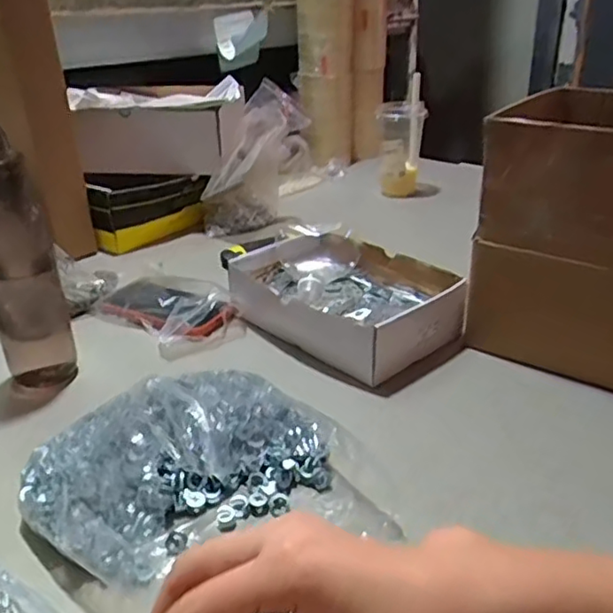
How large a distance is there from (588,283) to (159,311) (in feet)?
1.491

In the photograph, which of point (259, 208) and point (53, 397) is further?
point (259, 208)

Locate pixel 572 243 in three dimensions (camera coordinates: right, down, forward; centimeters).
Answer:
(24.9, -5.9, 58.4)

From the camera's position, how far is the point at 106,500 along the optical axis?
449 millimetres

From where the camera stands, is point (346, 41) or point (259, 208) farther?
point (346, 41)

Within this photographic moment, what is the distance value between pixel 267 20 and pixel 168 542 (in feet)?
3.518

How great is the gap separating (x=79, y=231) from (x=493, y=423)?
2.182 ft

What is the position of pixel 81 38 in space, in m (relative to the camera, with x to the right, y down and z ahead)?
(-0.371, -0.441, 1.029)

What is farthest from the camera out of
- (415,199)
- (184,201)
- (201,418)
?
(415,199)

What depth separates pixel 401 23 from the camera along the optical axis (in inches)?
61.48

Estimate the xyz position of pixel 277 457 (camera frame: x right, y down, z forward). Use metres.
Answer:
(-0.023, 0.122, 0.505)

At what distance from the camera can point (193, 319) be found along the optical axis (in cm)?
68.0

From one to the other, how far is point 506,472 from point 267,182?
717 mm

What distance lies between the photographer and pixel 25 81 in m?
0.803

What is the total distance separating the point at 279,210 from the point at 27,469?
2.392 feet

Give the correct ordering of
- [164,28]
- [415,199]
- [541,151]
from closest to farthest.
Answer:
[541,151] → [164,28] → [415,199]

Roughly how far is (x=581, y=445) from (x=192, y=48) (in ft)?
3.105

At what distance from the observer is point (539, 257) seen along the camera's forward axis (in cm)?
60.5

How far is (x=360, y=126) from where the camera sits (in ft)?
4.728

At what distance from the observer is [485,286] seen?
66.0 cm

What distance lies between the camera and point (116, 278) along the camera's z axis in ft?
2.819

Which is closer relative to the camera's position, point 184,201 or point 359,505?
point 359,505

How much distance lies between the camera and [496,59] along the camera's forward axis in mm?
2518
